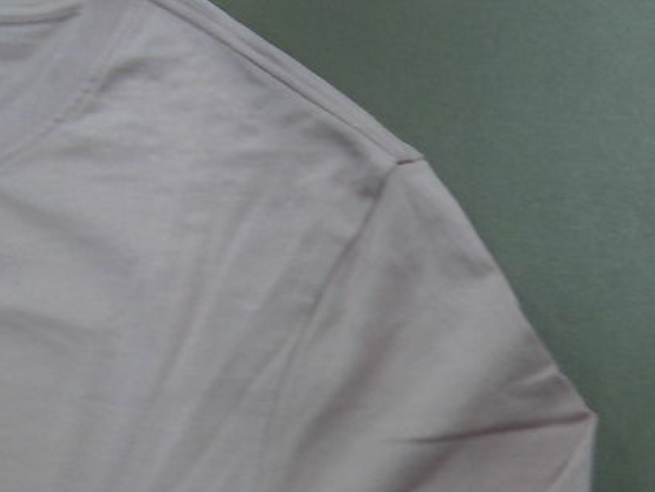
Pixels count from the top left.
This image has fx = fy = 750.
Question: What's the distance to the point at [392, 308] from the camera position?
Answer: 0.242m

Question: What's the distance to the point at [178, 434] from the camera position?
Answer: 0.242m

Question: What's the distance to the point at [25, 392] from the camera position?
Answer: 0.257m

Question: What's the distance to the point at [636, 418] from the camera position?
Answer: 0.215m

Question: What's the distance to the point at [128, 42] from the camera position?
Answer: 0.297m

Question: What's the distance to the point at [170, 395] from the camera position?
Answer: 0.247m

